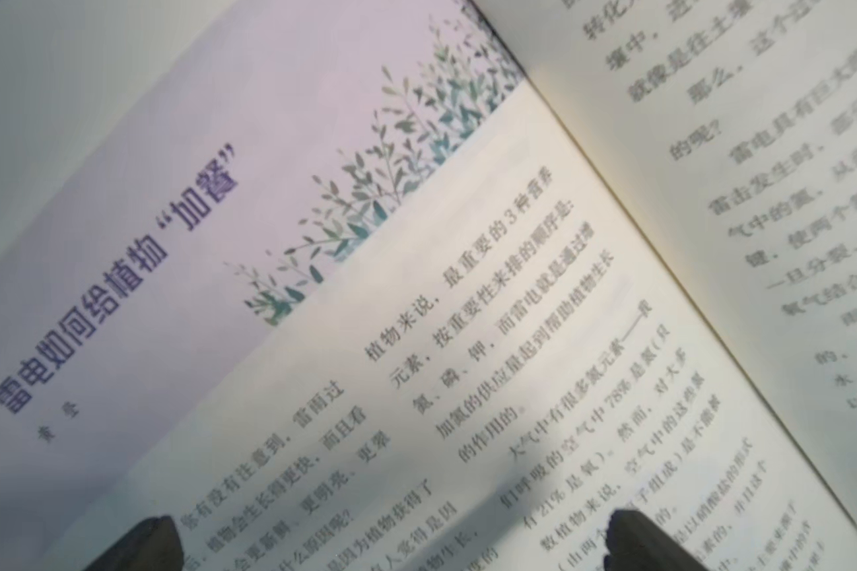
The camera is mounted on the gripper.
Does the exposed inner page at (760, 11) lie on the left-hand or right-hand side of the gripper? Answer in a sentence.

With the gripper as reference, the exposed inner page at (760, 11) sits to the right.

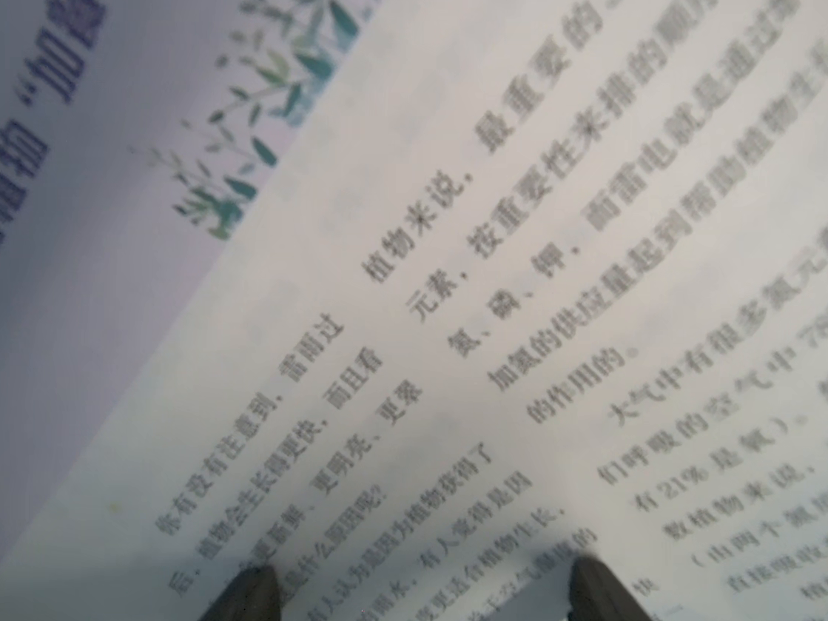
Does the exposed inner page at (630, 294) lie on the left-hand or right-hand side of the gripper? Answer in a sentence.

With the gripper as reference, the exposed inner page at (630, 294) sits to the right.

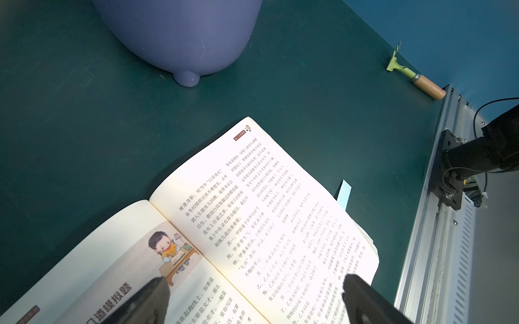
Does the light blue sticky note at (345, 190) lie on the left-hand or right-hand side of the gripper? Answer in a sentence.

With the gripper as reference, the light blue sticky note at (345, 190) sits to the right.

